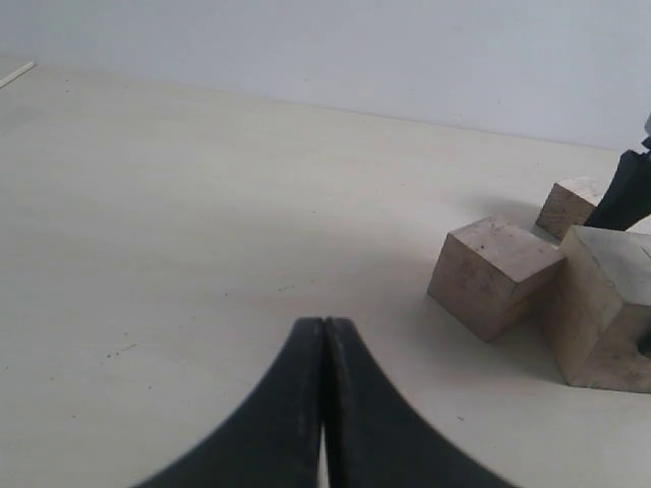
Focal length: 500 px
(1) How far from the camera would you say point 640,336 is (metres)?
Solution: That's 0.299 m.
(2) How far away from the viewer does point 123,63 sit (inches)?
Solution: The camera is 26.4 in from point 123,63.
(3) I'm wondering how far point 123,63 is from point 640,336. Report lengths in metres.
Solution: Close to 0.647 m.
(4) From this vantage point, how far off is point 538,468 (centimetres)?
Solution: Point 538,468 sits about 28.1 cm away.
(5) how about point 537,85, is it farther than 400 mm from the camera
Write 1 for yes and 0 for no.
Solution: 1
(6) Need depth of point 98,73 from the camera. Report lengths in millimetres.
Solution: I'd say 670 mm.
